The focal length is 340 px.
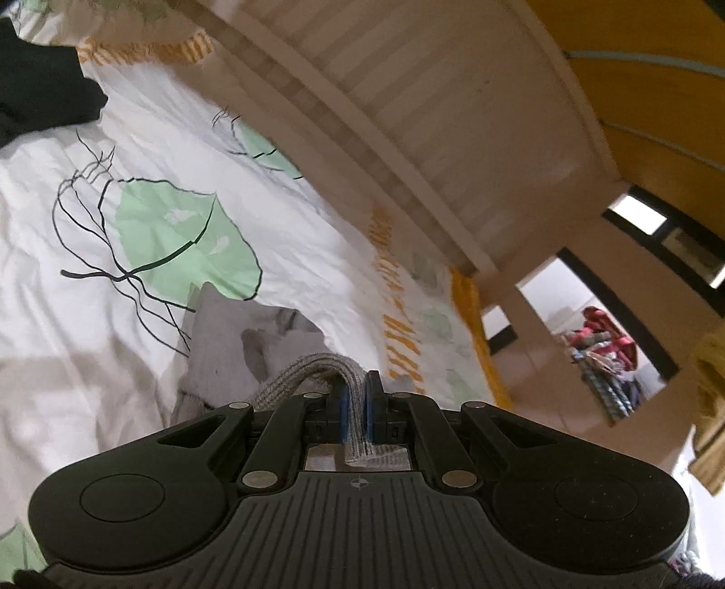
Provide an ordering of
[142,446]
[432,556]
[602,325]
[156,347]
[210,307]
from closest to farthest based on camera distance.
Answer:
[432,556] < [142,446] < [156,347] < [210,307] < [602,325]

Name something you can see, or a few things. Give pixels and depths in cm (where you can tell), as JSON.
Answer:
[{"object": "white leaf-print bedsheet", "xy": [135, 172], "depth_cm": 34.5}, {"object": "black cloth", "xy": [41, 86]}, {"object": "orange wall", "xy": [635, 99]}, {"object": "white slatted headboard", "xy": [431, 104], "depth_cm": 101.5}, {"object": "grey garment", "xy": [226, 344], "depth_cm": 30.2}]

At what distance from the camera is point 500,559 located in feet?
0.128

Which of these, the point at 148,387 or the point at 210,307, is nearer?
the point at 148,387

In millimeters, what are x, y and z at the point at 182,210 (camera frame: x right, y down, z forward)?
(-239, -127, 392)

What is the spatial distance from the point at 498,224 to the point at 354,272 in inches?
34.43

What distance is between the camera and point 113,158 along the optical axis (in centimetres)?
31.7

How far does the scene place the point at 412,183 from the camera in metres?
1.140

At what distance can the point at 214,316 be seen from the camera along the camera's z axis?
31.1 centimetres

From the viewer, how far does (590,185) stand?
3.873ft

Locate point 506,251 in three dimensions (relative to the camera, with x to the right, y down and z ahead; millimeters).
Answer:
(619, -236, 1359)

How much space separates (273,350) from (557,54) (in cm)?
138.9

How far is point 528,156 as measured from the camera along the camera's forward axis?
112.8 cm

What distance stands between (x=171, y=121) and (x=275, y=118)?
1.637 ft

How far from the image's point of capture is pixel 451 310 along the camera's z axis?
1.087m

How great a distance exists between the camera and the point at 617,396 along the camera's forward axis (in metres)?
1.078

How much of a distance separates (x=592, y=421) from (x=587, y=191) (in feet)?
3.251

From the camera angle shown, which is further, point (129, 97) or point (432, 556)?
point (129, 97)
